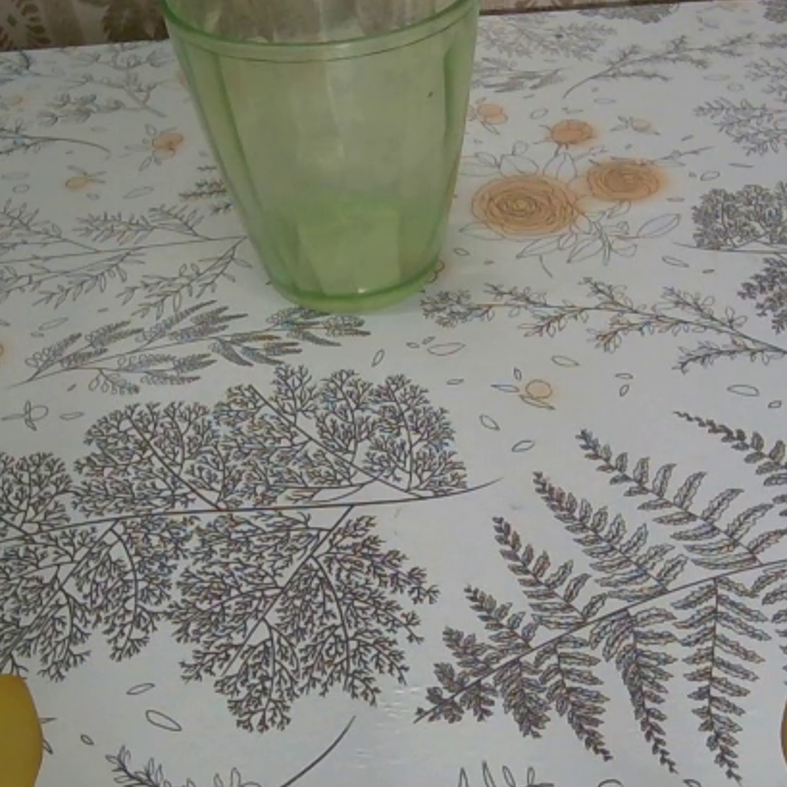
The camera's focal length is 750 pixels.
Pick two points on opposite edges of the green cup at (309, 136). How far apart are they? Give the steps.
True size ≈ 7.0 cm
Endpoints: (208, 136), (462, 136)
Size in pixels = 462 - 208 = 254 px
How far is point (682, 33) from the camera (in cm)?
36.9
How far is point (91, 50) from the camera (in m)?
0.386
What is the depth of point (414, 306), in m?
0.246
